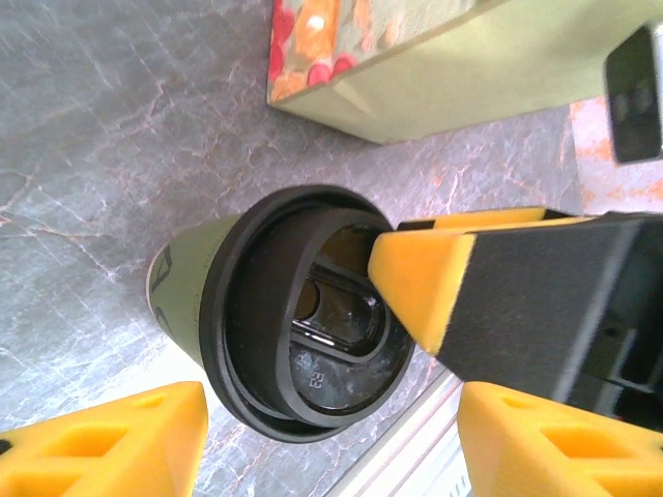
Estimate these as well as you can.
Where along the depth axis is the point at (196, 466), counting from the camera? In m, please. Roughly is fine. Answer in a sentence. Its depth is about 0.09 metres.
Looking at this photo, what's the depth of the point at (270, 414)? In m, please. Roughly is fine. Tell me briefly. Estimated at 0.12 metres.
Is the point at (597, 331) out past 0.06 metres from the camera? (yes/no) yes
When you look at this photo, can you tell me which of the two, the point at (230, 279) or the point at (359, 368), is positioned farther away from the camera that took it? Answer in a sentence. The point at (359, 368) is further.
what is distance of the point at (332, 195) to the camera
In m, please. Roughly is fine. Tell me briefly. 0.14 metres or so.
